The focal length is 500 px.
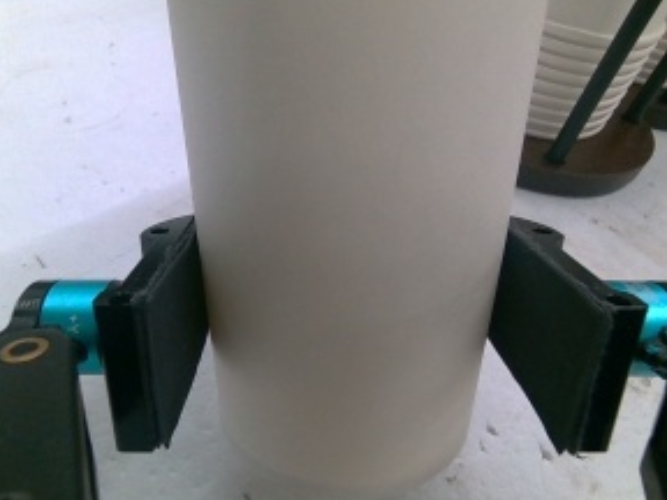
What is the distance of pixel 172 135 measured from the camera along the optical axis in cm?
18.9

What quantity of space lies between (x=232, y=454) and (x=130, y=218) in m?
0.083

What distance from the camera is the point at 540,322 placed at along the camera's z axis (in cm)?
7.7

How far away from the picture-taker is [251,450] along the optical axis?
10.2 cm

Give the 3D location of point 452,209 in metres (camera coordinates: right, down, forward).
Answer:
(0.016, -0.005, 0.068)

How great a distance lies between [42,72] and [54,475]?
20.7cm

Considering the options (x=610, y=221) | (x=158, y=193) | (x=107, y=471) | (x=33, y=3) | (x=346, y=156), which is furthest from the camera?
(x=33, y=3)

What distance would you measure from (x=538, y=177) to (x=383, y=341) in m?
0.149

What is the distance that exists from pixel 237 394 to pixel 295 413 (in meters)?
0.014

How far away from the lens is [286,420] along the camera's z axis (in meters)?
0.084

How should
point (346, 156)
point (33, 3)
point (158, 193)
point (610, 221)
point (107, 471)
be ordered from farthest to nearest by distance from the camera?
point (33, 3) > point (610, 221) > point (158, 193) > point (107, 471) > point (346, 156)

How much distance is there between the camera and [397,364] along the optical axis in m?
0.077

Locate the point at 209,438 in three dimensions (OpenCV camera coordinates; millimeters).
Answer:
(-29, 44, 116)

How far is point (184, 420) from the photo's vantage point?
0.118m

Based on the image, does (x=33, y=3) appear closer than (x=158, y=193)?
No

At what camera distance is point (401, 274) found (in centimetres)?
6.9

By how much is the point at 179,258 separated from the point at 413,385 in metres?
0.044

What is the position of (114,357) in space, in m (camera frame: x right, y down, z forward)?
(-0.032, 0.016, 0.071)

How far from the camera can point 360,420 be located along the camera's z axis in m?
0.083

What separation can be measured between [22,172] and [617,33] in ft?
0.653

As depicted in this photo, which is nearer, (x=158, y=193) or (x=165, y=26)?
(x=158, y=193)

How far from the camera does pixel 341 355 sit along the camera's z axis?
0.075 metres

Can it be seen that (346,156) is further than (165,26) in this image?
No
